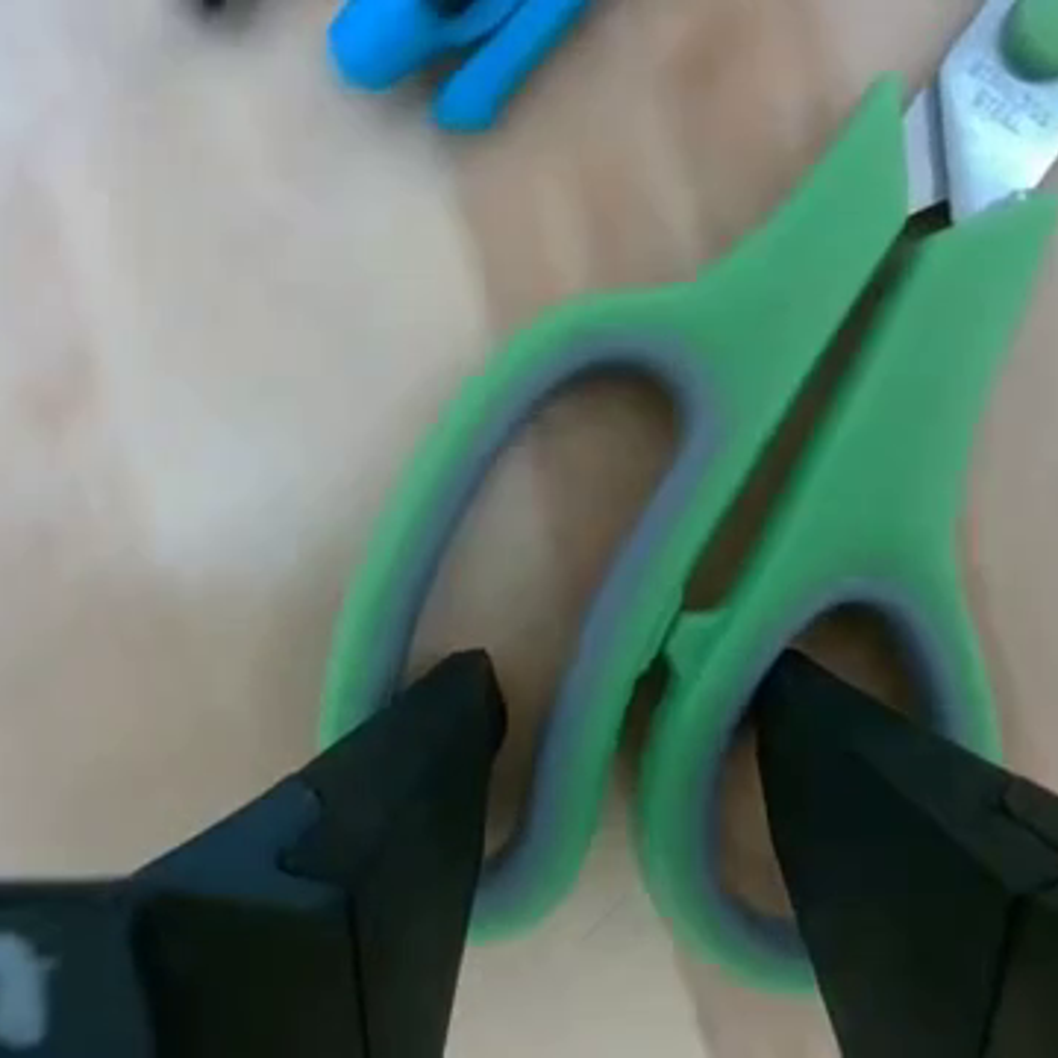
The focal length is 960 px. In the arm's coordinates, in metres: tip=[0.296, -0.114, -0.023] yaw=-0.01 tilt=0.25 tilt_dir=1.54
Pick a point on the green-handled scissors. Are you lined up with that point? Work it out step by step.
Green-handled scissors: pixel (768, 442)
Where the gripper would land: (626, 705)
Gap right in the image ≈ 0.014 m
Gap up in the image ≈ 0.030 m
Image right, in the arm's axes = (cos(yaw), sin(yaw)) = (cos(-0.01), sin(-0.01)) = (1.000, -0.010)
Image up, in the arm's axes = (-sin(yaw), cos(yaw)) = (0.010, 1.000)
Move = gap right × image right + gap up × image up = 0.014 × (1.000, -0.010) + 0.030 × (0.010, 1.000) = (0.014, 0.030) m
New position = tip + move = (0.296, -0.114) + (0.014, 0.030) = (0.310, -0.084) m
Distance to move = √(0.014² + 0.030²) = 0.033 m
Lined up (within 0.02 m)? 0.033 ≥ 0.02, so no
